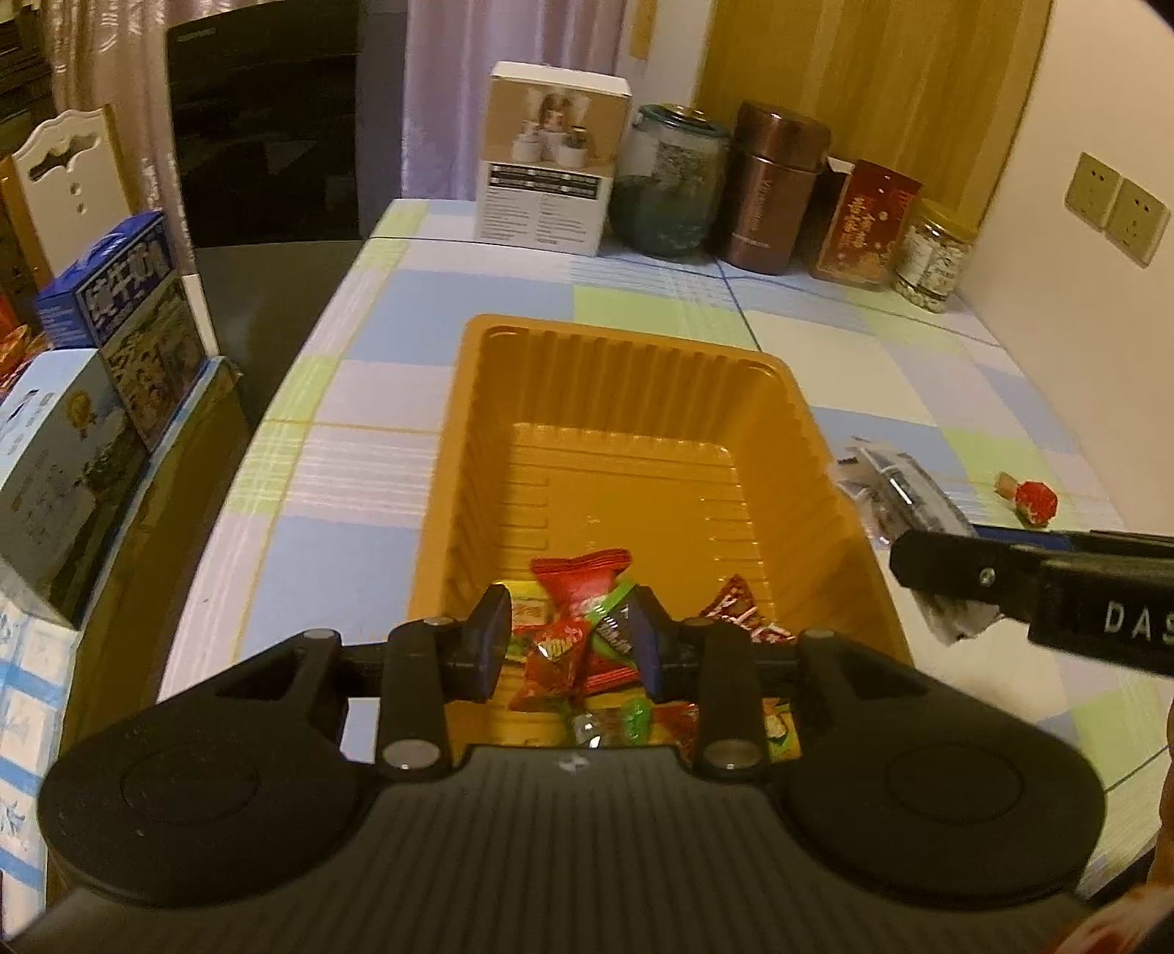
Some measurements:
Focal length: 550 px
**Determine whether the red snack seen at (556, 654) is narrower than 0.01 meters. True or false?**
False

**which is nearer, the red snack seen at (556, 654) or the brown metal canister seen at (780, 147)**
The red snack

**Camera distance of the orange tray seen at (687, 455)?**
36.3 centimeters

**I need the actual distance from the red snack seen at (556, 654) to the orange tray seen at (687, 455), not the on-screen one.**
18.1 centimeters

